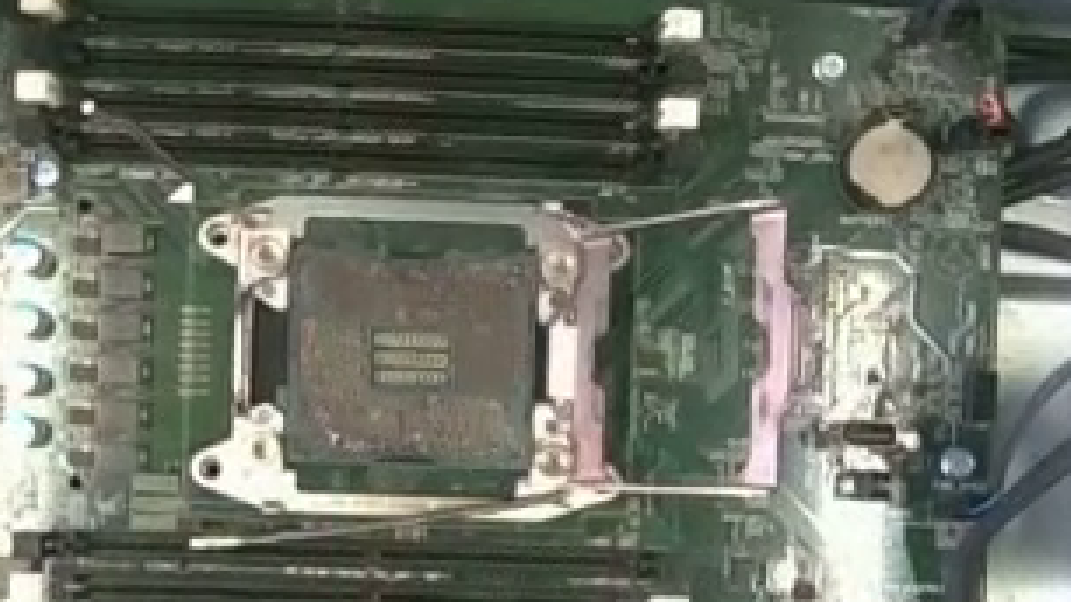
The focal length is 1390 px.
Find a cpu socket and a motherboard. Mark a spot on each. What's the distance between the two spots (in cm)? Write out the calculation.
Cpu socket: pixel (411, 344), depth ≈ 33.4 cm
Motherboard: pixel (390, 414), depth ≈ 33.4 cm
Gap in the image plane ≈ 1.8 cm
Depth gap = 33.4 − 33.4 = 0.0 cm
Distance = √(gap in the image plane² + depth gap²) = √(1.8² + 0.0²) = 1.8 cm
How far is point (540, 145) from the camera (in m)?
0.336
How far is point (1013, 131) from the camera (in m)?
0.323
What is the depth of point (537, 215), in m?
0.335
